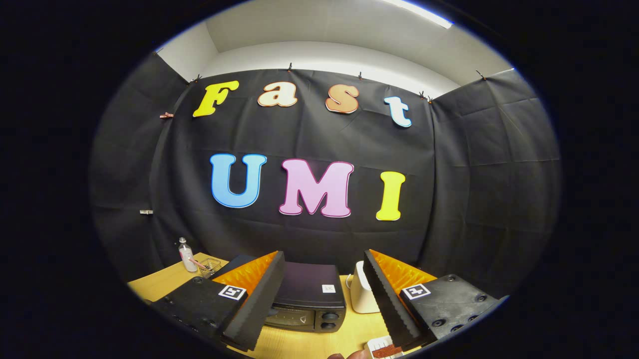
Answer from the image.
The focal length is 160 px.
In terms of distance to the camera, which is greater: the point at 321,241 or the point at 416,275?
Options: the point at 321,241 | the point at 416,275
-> the point at 321,241
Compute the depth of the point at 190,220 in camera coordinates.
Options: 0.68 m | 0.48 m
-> 0.68 m
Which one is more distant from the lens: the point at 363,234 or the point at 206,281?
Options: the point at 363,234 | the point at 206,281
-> the point at 363,234
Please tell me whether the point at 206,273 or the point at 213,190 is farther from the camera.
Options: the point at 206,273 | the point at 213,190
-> the point at 213,190
